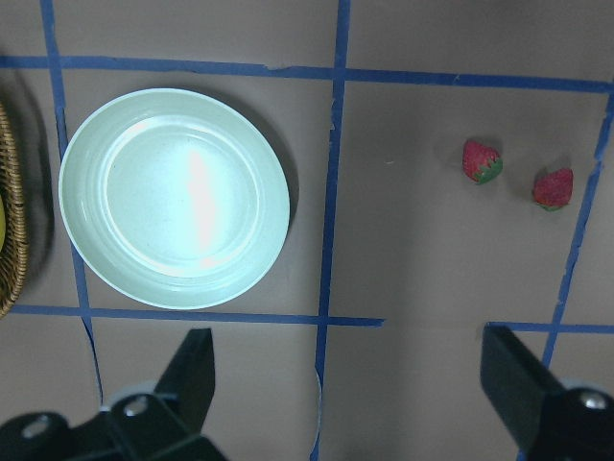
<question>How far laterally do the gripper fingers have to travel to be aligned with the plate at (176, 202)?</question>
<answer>Left by 14.3 centimeters.</answer>
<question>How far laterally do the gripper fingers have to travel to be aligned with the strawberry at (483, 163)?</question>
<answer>Right by 12.4 centimeters.</answer>
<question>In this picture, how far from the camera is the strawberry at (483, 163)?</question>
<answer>Around 37.5 centimeters.</answer>
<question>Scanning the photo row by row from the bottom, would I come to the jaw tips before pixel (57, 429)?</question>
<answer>No.</answer>
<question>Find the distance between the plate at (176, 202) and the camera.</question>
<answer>Around 40.8 centimeters.</answer>
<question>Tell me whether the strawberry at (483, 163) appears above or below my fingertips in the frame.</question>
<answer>Above.</answer>
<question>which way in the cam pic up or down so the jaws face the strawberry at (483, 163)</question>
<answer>Up.</answer>
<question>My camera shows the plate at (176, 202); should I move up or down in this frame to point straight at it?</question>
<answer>Up.</answer>
